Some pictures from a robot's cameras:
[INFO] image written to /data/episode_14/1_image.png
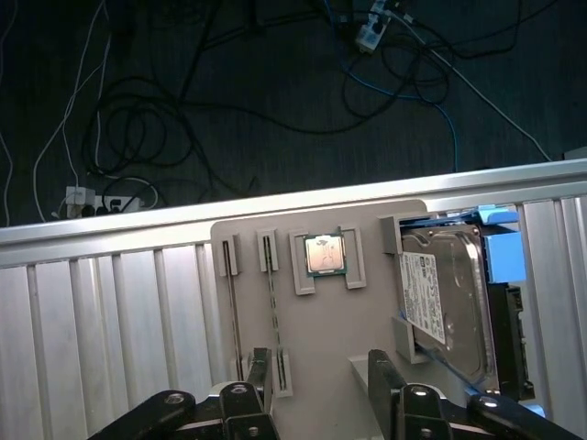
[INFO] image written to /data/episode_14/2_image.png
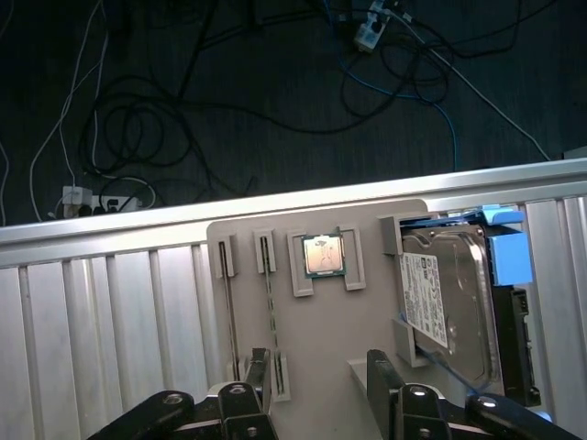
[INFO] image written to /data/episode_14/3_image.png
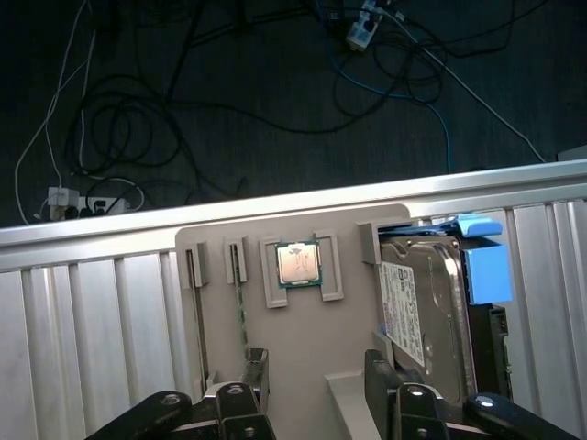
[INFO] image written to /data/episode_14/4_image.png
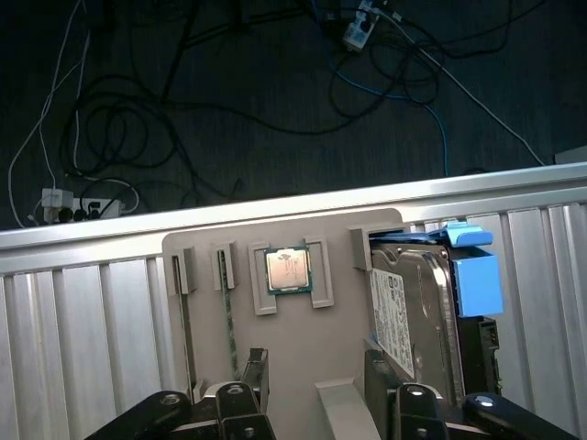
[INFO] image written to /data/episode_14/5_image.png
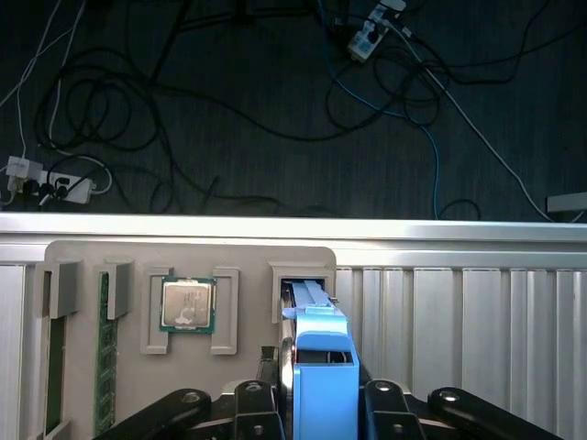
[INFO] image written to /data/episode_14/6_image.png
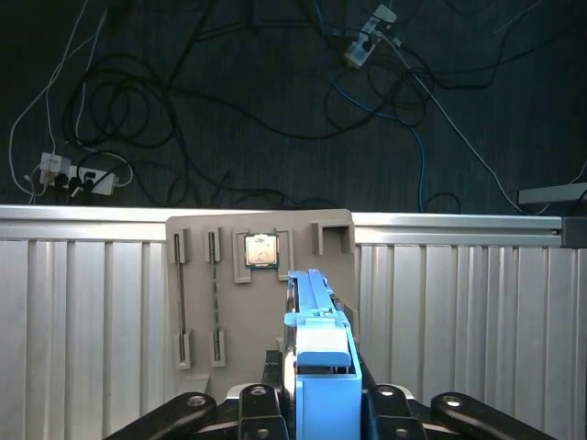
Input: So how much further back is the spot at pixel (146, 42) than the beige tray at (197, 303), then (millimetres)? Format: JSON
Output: {"value_mm": 764}
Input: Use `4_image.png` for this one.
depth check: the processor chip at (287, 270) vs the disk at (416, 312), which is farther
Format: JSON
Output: {"value": "processor chip"}
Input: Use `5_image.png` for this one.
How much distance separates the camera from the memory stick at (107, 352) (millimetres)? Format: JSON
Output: {"value_mm": 242}
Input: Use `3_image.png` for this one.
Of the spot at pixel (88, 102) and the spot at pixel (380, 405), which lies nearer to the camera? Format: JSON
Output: {"value": "spot at pixel (380, 405)"}
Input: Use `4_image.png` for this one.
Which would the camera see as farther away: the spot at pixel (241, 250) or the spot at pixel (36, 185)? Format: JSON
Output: {"value": "spot at pixel (36, 185)"}
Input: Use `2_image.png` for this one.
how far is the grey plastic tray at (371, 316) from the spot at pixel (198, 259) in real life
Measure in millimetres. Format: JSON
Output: {"value_mm": 169}
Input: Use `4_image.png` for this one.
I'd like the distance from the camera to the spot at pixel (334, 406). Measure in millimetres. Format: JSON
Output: {"value_mm": 267}
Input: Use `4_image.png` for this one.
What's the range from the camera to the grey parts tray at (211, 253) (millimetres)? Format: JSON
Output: {"value_mm": 307}
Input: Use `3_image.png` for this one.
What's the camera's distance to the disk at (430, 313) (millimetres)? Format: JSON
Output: {"value_mm": 203}
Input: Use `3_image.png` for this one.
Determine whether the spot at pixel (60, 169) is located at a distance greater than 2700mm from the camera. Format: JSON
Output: {"value": false}
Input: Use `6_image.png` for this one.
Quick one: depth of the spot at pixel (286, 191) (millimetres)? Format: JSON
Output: {"value_mm": 1200}
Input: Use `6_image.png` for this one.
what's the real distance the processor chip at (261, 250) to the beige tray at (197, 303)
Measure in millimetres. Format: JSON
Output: {"value_mm": 91}
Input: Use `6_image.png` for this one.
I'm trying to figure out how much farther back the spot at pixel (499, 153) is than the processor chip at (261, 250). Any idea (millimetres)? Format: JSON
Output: {"value_mm": 843}
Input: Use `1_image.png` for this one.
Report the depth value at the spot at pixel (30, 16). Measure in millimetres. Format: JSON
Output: {"value_mm": 1182}
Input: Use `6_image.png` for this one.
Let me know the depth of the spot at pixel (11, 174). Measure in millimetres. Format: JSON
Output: {"value_mm": 1121}
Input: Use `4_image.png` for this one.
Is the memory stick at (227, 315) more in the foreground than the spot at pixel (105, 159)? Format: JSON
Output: {"value": true}
